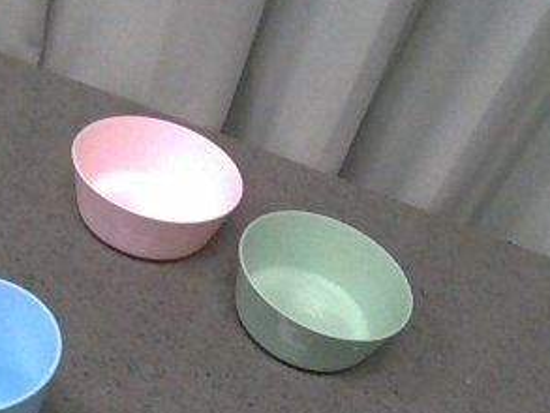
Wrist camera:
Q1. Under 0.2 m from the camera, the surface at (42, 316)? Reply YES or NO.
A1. NO

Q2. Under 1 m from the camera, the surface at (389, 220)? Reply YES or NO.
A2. YES

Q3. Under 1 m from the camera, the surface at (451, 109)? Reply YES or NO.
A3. YES

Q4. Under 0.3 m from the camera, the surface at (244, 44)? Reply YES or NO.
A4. NO

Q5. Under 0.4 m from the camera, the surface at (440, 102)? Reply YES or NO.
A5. NO

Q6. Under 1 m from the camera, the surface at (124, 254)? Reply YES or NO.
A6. YES

